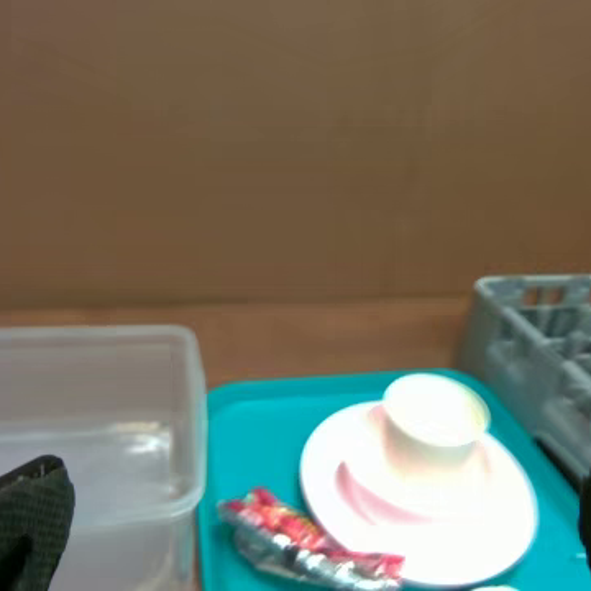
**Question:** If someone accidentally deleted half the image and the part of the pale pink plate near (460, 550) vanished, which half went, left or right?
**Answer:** right

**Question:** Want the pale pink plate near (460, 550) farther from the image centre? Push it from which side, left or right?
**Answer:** left

